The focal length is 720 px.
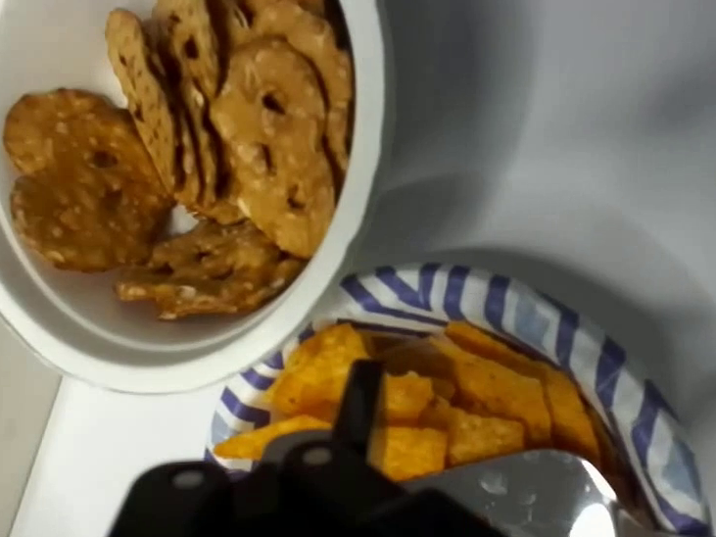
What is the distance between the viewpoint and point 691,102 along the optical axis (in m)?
0.190

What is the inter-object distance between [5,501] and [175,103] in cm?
19.1

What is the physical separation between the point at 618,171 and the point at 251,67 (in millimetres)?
107

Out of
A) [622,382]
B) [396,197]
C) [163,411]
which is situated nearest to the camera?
[622,382]

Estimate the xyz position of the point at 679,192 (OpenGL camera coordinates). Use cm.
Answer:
(8.9, 2.1, -19.3)

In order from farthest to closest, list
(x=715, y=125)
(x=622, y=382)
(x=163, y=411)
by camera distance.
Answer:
(x=163, y=411)
(x=715, y=125)
(x=622, y=382)

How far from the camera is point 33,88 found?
0.250 metres

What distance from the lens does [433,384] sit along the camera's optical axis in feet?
0.688

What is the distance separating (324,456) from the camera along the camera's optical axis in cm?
11.5

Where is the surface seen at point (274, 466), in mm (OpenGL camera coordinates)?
(-13, -32, -116)

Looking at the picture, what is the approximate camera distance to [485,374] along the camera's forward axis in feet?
0.644

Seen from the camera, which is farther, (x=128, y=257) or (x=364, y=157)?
(x=128, y=257)

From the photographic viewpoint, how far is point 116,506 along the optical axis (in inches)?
11.71

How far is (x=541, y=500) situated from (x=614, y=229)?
0.260 ft

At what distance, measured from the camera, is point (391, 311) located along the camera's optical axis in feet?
0.648

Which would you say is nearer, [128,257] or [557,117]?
[557,117]

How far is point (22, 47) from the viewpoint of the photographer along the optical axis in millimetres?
243

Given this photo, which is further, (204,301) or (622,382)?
(204,301)

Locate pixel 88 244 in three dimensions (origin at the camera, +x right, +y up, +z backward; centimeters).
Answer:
(-8.2, 0.7, -23.4)

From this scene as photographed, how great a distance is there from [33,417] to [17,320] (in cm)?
9.7

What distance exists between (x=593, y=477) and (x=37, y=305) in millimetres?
167

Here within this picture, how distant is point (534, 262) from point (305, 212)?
69mm

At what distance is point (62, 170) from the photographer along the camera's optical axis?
241mm
